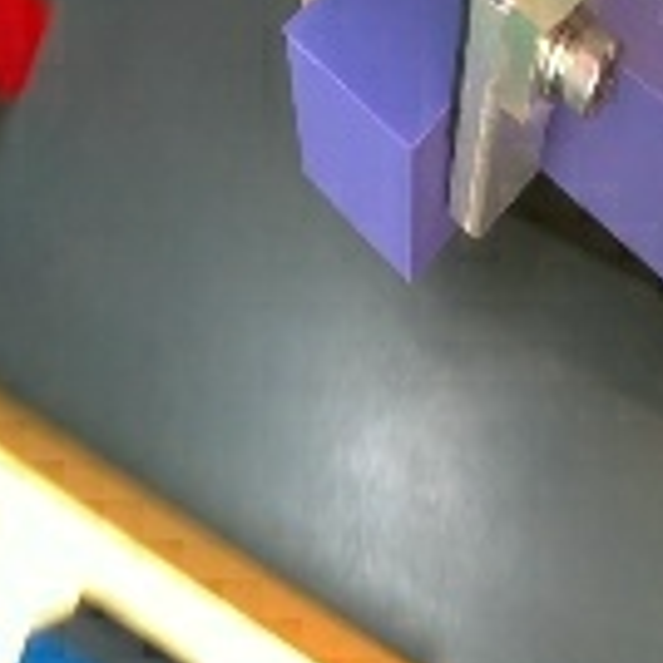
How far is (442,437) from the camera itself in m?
0.264

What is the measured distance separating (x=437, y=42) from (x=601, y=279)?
138mm

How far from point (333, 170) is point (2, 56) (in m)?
0.185

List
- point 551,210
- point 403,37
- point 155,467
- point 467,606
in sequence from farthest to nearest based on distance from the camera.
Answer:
point 155,467
point 467,606
point 551,210
point 403,37

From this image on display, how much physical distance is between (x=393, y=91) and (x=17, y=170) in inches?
8.27

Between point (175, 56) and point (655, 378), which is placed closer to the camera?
point (655, 378)

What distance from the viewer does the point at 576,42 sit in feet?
0.386

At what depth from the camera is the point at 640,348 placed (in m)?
0.253

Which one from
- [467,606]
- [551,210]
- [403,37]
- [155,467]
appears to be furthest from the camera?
[155,467]

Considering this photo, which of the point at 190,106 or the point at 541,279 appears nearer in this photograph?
the point at 541,279

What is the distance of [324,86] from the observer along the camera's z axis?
0.477 feet

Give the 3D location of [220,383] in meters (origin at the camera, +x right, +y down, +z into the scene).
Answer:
(-0.039, 0.014, 0.280)

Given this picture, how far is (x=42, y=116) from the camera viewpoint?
11.85 inches

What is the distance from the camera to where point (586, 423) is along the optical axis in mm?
255

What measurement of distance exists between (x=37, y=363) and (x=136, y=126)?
0.249 ft

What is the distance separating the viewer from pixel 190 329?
283mm

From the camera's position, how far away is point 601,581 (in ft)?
0.823

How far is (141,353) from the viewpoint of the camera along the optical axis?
0.939 ft

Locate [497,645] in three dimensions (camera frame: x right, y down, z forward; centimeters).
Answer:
(5.4, 7.7, 25.6)

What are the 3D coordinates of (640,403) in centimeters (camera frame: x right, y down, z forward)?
(10.2, 1.8, 25.2)

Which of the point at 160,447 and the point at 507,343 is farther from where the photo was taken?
the point at 160,447

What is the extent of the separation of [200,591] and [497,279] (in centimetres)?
12.3

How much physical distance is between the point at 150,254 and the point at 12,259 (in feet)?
0.184
